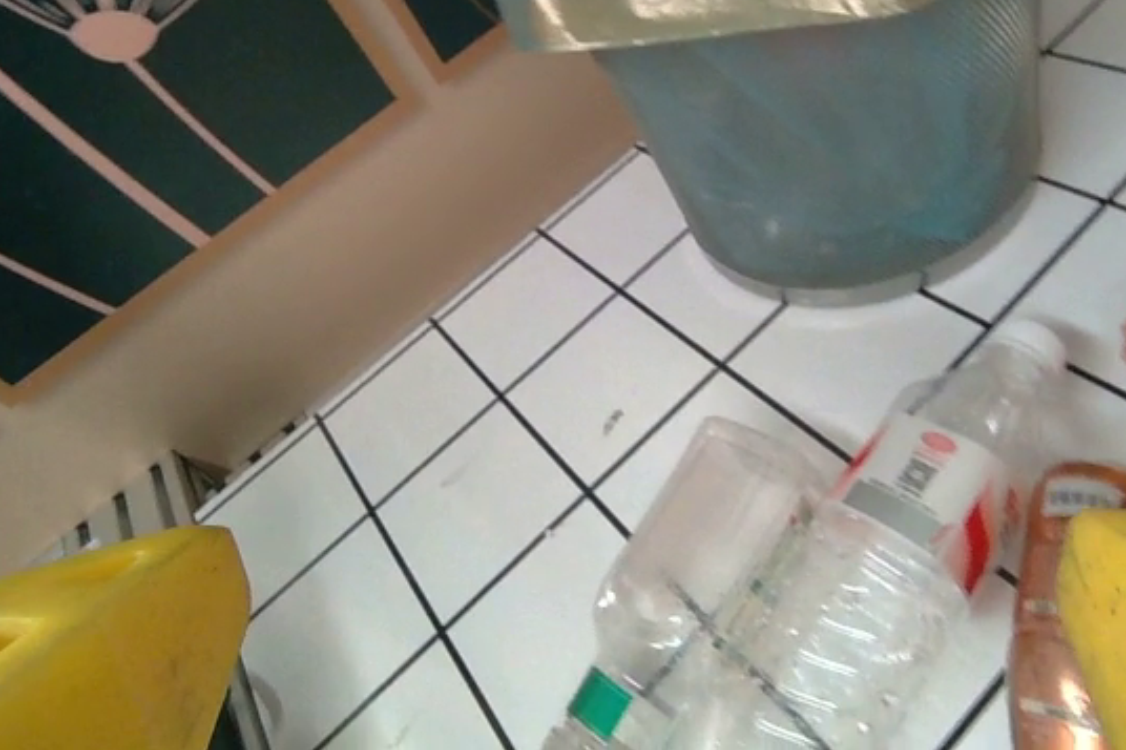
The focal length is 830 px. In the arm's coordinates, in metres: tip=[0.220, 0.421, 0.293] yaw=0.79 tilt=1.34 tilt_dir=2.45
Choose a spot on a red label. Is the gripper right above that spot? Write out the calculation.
Red label: at (946, 469)
Going straight down, the gripper lands: below the picture
Error right in the picture ≈ 0.044 m
Error up in the picture ≈ 0.134 m
Picture right, in the arm's axes = (cos(yaw), sin(yaw)) = (cos(0.79), sin(0.79)) = (0.704, 0.710)
Picture up, in the arm's axes = (-sin(yaw), cos(yaw)) = (-0.710, 0.704)
Move = error right * picture right + error up * picture up = 0.044 * (0.704, 0.710) + 0.134 * (-0.710, 0.704) = (-0.064, 0.126) m
Goal = tip + move = (0.220, 0.421) + (-0.064, 0.126) = (0.156, 0.547) m
Length of the move = sqrt((-0.064)^2 + 0.126^2) = 0.141 m
Lined up (within 0.02 m)? 0.141 >= 0.02, so no
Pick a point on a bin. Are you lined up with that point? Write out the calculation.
Bin: at (839, 143)
Going straight down, the gripper lands: below the picture
Error right in the picture ≈ 0.043 m
Error up in the picture ≈ 0.255 m
Picture right, in the arm's axes = (cos(yaw), sin(yaw)) = (cos(0.79), sin(0.79)) = (0.704, 0.710)
Picture up, in the arm's axes = (-sin(yaw), cos(yaw)) = (-0.710, 0.704)
Move = error right * picture right + error up * picture up = 0.043 * (0.704, 0.710) + 0.255 * (-0.710, 0.704) = (-0.151, 0.210) m
Goal = tip + move = (0.220, 0.421) + (-0.151, 0.210) = (0.069, 0.631) m
Length of the move = sqrt((-0.151)^2 + 0.210^2) = 0.259 m
Lined up (within 0.02 m)? 0.259 >= 0.02, so no
